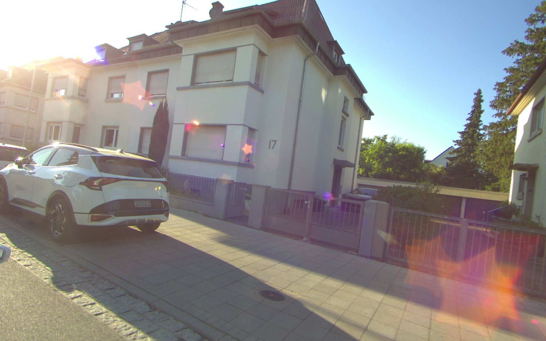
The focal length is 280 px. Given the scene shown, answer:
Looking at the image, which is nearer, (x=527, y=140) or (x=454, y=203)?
(x=527, y=140)

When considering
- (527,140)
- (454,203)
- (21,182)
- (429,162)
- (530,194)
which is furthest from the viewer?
(429,162)

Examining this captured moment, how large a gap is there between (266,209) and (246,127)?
4.35 metres

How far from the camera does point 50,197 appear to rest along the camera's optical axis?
498 centimetres

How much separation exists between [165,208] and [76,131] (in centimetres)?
2282

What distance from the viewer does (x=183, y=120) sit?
41.6 feet

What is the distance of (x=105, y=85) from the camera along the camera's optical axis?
18182 mm

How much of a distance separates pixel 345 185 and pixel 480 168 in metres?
27.1

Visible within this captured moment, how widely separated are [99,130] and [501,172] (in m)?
34.5

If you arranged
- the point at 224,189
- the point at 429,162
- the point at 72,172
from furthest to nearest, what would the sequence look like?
the point at 429,162 → the point at 224,189 → the point at 72,172

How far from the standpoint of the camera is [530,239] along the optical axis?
9927 mm

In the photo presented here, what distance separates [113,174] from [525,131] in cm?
1833

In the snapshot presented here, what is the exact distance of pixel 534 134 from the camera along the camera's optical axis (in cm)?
1254

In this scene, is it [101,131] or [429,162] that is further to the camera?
[429,162]

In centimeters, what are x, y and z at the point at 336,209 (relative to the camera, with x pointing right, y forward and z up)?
(347, 1571, -168)

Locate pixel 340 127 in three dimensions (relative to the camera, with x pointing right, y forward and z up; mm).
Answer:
(3655, 15409, 2698)

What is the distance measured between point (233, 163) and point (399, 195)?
6.19 meters

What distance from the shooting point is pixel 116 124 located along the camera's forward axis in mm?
17210

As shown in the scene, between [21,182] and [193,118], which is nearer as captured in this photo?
[21,182]

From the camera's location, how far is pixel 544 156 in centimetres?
1113

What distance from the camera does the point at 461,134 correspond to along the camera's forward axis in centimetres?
3863

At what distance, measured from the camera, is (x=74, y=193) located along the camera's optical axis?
4.55m

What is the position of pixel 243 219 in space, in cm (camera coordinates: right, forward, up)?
(-98, 891, -128)
